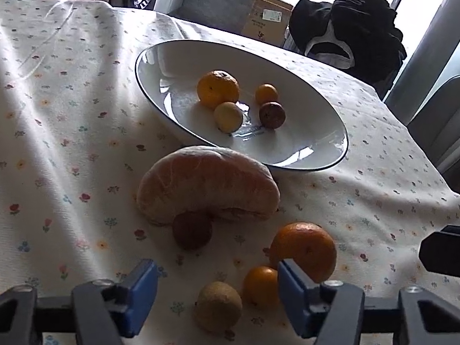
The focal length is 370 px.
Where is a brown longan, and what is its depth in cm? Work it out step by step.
Position in the image: (218, 307)
Opposite edges: (196, 299), (240, 317)
Apparent span = sqrt((240 - 196)^2 + (317 - 299)^2) = 48 px
Actual span ≈ 2.5 cm
Depth = focal length * actual span / apparent span = 370 * 2.5 / 48 = 19.3 cm
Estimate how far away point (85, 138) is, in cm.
27.2
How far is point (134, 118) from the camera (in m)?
0.30
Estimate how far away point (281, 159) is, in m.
0.33
